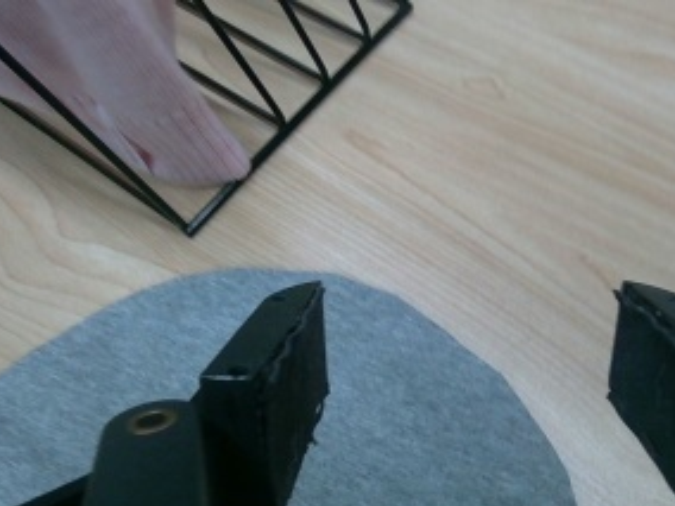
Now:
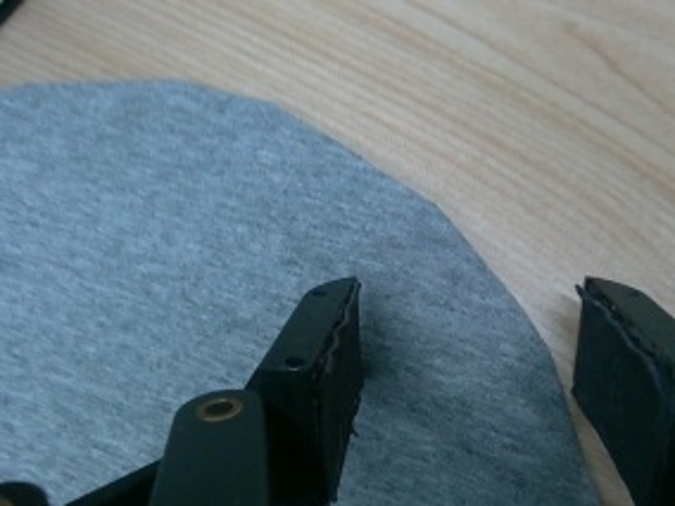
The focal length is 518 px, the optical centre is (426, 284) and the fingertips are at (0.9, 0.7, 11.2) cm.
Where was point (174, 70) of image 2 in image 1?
[327, 261]
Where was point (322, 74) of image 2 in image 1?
[425, 275]
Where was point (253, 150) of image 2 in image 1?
[389, 330]
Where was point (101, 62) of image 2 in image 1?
[277, 250]
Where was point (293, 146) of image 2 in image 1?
[414, 329]
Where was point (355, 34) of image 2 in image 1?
[447, 250]
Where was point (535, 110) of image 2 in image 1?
[560, 312]
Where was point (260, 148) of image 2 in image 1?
[393, 329]
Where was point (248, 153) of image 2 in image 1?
[385, 331]
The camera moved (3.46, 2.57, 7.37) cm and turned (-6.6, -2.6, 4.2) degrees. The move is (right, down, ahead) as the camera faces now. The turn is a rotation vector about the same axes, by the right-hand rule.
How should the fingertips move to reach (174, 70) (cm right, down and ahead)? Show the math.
In image 1: (327, 261)
Lens distortion: small
Corrected for the turn = (327, 261) rotated by (6.6, 2.6, -4.2) degrees = (347, 208)
Disparity in x = 347 - 174 = 173 px
Pixels from centre = 347 - 426 = -79 px
Depth = (focal length · move right - pixels from centre · move ahead) / disparity = (518 · 3.46 - (-79) · 7.37) / 173 = (1792.28 - (-582.23)) / 173 = 2374.51 / 173 = 13.7 cm
Right of the camera = (x - centre x) · depth / focal length = (174 - 426) · 13.7 / 518 = -6.7 cm
Down from the camera = (y - centre y) · depth / focal length = (70 - 284) · 13.7 / 518 = -5.7 cm
Offset = (right, down, depth) - fingertips = (-6.7, -5.7, 13.7) - (0.9, 0.7, 11.2) = (-7.6, -6.4, 2.5) cm
Between the fingers? no
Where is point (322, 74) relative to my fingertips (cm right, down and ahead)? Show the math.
In image 1: (425, 275)
Lens distortion: small
Corrected for the turn = (425, 275) rotated by (6.6, 2.6, -4.2) degrees = (446, 214)
Disparity in y = 214 - 74 = 140 px
Pixels from centre = 214 - 284 = -70 px
Depth = (focal length · move down - pixels from centre · move ahead) / disparity = (518 · 2.57 - (-70) · 7.37) / 140 = (1331.26 - (-515.9)) / 140 = 1847.16 / 140 = 13.2 cm
Right of the camera = (x - centre x) · depth / focal length = (322 - 426) · 13.2 / 518 = -2.7 cm
Down from the camera = (y - centre y) · depth / focal length = (74 - 284) · 13.2 / 518 = -5.4 cm
Offset = (right, down, depth) - fingertips = (-2.7, -5.4, 13.2) - (0.9, 0.7, 11.2) = (-3.6, -6.1, 2.0) cm
Between the fingers? no
